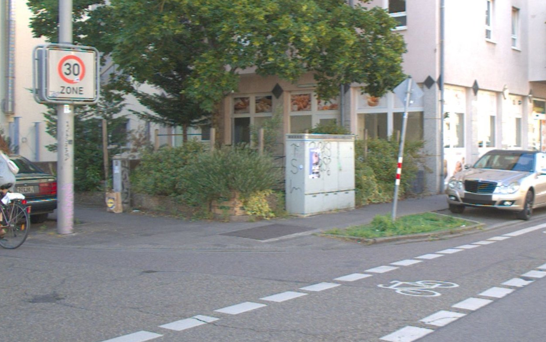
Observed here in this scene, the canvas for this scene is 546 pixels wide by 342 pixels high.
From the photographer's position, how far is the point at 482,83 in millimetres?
23446

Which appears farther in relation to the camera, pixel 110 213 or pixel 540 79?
pixel 540 79

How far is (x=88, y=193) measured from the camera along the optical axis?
58.3 feet

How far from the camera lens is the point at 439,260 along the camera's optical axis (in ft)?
30.7

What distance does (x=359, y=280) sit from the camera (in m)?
8.03

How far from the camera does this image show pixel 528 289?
7416mm

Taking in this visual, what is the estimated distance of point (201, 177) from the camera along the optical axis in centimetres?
1426

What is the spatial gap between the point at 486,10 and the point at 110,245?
55.4 ft

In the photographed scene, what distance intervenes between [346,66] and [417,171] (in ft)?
17.5

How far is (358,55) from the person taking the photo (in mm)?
15880

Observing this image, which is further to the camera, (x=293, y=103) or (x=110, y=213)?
(x=293, y=103)

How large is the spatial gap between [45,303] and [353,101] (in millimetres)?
16614

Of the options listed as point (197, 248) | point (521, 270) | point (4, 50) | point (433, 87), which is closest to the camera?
point (521, 270)

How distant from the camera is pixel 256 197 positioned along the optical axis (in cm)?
1420

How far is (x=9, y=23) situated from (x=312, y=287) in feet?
79.4

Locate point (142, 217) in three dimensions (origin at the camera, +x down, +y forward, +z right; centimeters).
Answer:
(91, 1493, -271)

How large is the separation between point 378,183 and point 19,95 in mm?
17391

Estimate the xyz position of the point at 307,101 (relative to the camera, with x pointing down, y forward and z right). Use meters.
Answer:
(-2.27, 24.20, 1.18)

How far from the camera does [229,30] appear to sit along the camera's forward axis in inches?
534

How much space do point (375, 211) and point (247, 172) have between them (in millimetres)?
3324

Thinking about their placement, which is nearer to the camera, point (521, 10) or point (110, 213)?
point (110, 213)

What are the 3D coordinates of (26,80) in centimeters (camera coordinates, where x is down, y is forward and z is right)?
(-350, 2922, -1000)

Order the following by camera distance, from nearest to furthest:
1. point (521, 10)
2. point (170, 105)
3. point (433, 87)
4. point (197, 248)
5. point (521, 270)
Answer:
point (521, 270), point (197, 248), point (433, 87), point (170, 105), point (521, 10)
